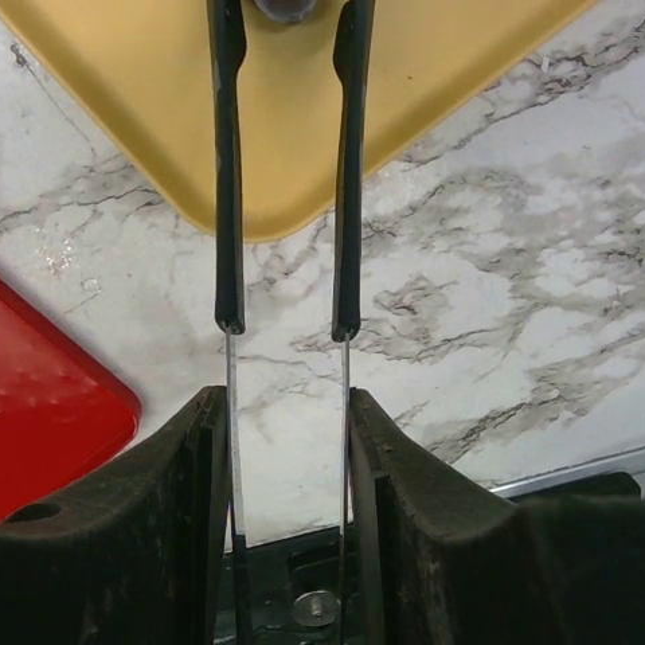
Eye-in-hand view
Question: Quick one: depth of the yellow tray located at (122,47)? Answer in centimeters. Round it.
Answer: 19 centimetres

Question: Test item: indicate whether the yellow tray is located left or right of the gripper.
Answer: left

